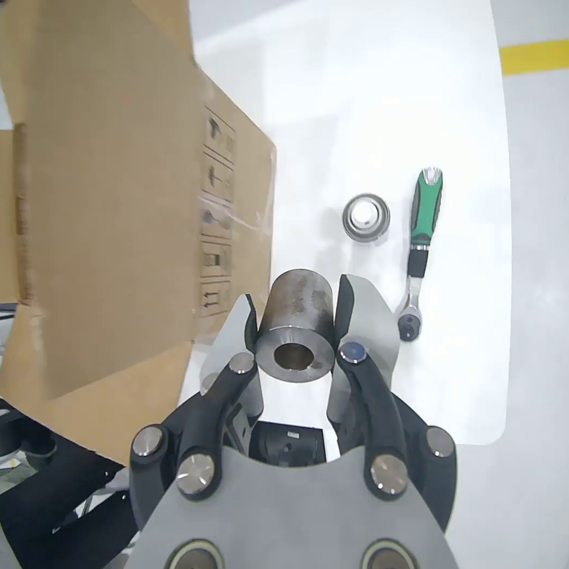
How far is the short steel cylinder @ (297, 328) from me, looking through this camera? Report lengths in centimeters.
approximately 10.4 cm
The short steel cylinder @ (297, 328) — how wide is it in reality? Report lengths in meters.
approximately 0.031 m
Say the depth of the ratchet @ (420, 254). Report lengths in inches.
approximately 11.8 in
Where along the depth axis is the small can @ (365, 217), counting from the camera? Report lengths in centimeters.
approximately 23.3 cm
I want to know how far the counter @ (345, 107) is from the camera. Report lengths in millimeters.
approximately 324 mm
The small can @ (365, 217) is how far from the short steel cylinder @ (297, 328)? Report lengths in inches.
approximately 6.4 in
